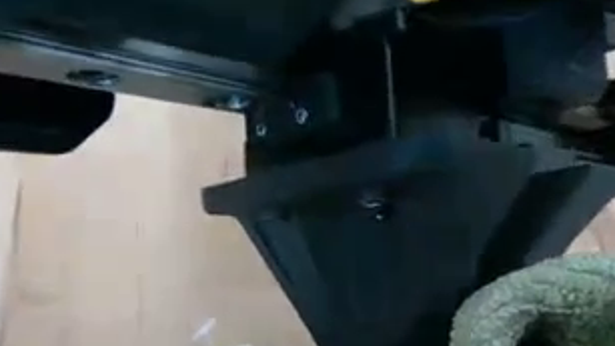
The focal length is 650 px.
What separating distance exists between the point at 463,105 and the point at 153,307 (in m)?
0.106

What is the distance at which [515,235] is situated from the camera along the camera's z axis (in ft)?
0.416

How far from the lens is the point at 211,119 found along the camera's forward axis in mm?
243

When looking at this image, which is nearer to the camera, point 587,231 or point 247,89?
point 247,89

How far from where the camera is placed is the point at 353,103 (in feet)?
0.350

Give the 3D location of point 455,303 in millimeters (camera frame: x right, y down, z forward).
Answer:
(27, 24, 114)

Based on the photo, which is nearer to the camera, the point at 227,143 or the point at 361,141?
the point at 361,141

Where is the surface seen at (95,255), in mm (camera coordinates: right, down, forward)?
(-58, 23, 187)

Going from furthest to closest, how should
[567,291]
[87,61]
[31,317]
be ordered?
[31,317]
[87,61]
[567,291]

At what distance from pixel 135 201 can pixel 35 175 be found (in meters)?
0.029

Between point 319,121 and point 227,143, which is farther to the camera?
point 227,143

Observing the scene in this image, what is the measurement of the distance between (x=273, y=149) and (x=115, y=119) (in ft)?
0.411

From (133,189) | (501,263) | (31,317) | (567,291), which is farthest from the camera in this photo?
(133,189)

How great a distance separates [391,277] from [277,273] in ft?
0.088

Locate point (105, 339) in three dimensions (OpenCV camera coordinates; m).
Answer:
(-0.050, 0.042, 0.168)

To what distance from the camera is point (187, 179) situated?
21.7 cm

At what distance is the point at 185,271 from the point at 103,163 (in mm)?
49

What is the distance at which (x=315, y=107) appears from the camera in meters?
0.111

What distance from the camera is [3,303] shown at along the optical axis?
0.560 feet

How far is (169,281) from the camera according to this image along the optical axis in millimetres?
186

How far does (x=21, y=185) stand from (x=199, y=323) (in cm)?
6.9

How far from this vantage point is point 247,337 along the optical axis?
0.176 meters

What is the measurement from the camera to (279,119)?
117 millimetres
